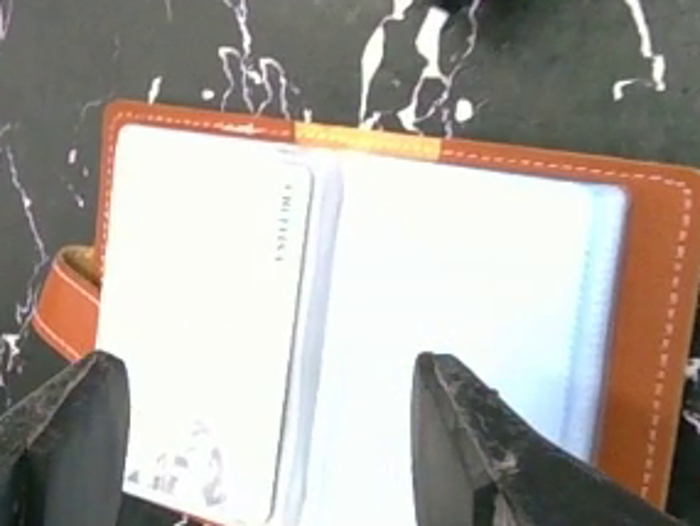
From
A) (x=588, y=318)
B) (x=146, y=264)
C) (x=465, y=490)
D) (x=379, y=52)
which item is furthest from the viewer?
(x=146, y=264)

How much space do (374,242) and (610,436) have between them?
0.07 meters

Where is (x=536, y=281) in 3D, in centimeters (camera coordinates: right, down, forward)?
(3.7, 0.4, 21.5)

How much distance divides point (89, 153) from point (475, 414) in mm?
204

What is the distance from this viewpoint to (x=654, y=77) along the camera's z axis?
0.706 feet

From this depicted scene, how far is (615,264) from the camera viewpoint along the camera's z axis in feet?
0.68

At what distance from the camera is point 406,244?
23.2cm

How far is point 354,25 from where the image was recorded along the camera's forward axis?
251 millimetres

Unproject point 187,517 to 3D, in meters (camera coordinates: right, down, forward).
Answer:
(-0.043, 0.067, 0.281)

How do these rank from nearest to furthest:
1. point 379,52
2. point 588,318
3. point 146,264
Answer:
point 588,318
point 379,52
point 146,264

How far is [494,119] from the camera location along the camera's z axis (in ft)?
0.77

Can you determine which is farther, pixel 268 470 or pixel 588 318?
pixel 268 470

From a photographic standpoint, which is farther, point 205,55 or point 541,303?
point 205,55

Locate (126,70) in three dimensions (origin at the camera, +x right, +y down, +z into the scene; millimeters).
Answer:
(-61, -52, 288)

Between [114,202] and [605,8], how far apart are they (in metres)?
0.13

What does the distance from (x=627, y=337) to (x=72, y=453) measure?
0.13 meters

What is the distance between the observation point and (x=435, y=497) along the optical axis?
0.12 meters

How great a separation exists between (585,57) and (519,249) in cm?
4.3

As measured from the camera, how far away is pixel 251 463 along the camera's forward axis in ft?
0.83

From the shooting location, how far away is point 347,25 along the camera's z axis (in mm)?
252

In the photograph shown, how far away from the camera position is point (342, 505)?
241 millimetres

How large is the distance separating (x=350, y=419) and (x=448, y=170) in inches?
2.37
